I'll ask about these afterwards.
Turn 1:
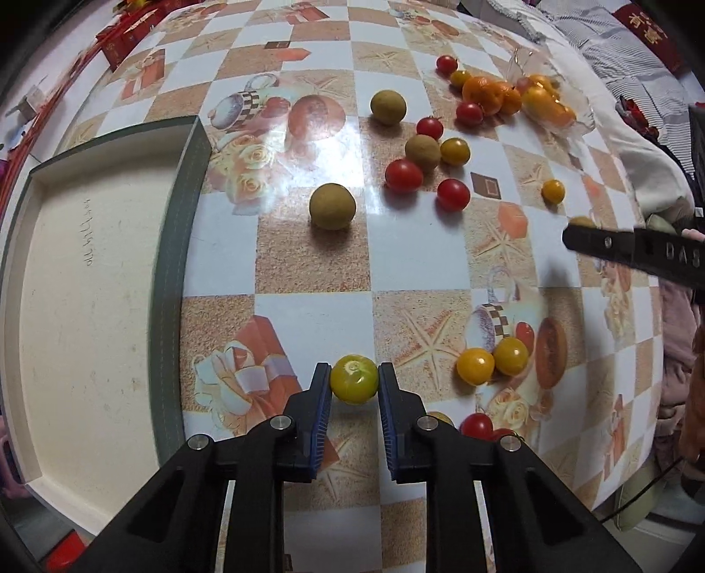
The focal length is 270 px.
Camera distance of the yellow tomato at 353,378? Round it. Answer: About 4 inches
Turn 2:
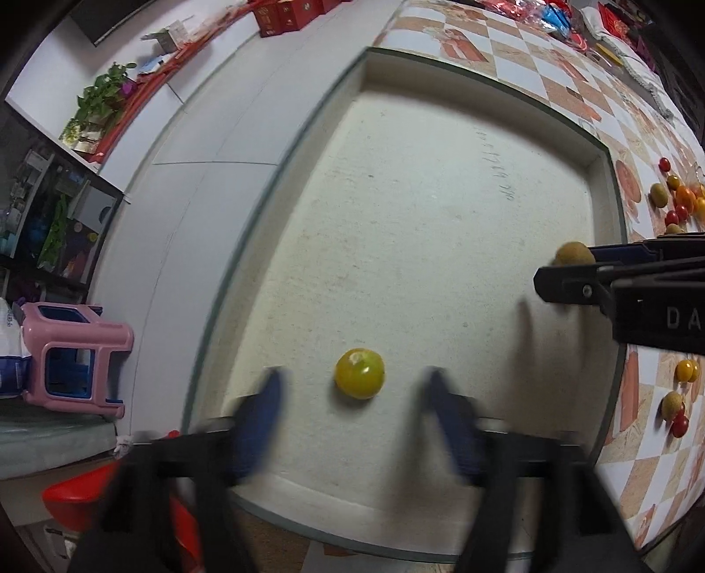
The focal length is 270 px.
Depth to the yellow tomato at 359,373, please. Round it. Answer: About 4 inches
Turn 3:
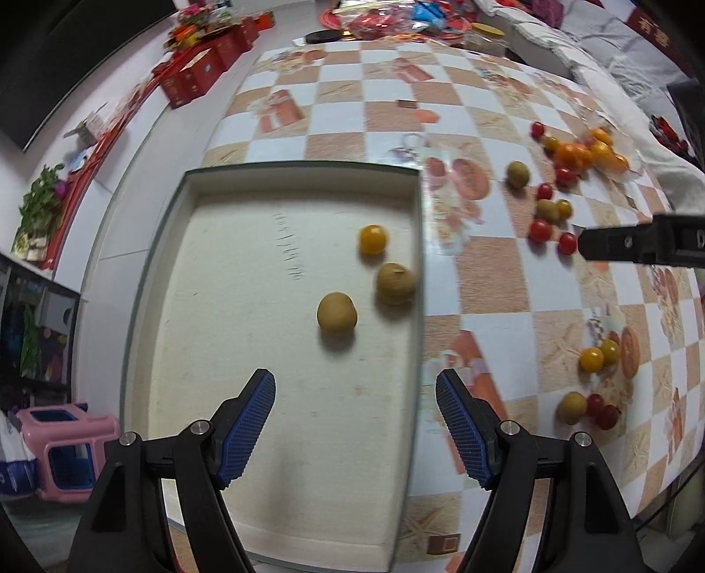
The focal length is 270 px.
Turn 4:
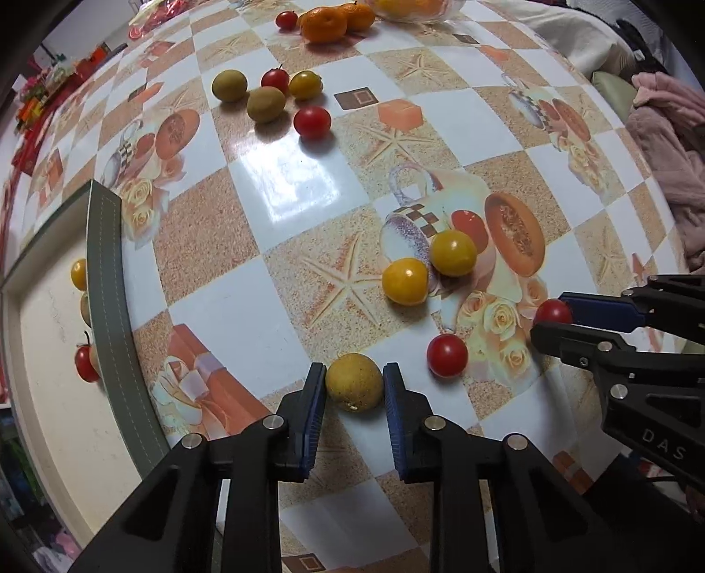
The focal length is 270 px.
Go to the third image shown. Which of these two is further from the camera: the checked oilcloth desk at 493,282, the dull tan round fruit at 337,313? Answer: The checked oilcloth desk
